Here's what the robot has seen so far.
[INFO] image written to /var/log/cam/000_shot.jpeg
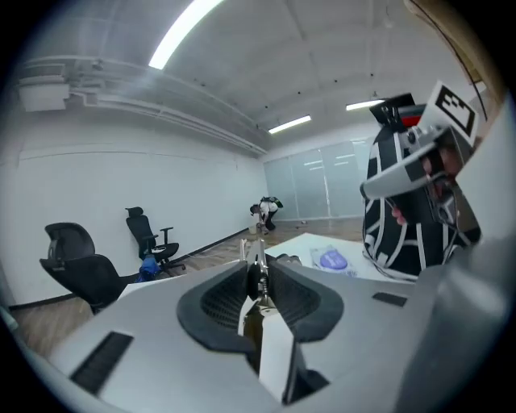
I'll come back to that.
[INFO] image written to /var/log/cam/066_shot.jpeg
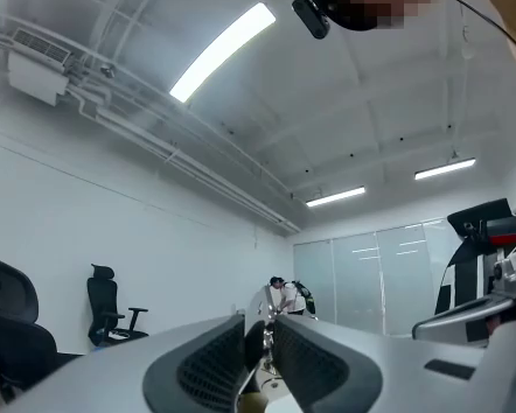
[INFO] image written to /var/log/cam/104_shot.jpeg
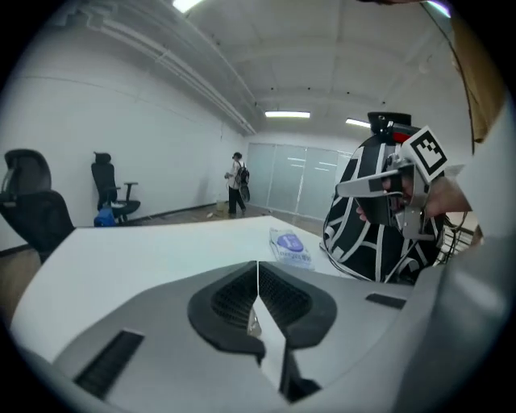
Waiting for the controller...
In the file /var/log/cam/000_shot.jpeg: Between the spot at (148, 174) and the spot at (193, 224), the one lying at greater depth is the spot at (193, 224).
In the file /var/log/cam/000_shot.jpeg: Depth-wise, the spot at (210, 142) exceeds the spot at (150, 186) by 1.22 meters.
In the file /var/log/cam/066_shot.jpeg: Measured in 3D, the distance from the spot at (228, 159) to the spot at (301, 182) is 1.90 meters.
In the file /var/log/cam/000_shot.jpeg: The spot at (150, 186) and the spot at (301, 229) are 3.65 meters apart.
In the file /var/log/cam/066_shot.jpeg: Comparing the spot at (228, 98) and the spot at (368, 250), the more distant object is the spot at (368, 250).
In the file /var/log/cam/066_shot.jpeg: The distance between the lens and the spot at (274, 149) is 3.61 meters.
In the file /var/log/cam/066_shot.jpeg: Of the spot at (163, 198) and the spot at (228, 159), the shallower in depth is the spot at (163, 198).
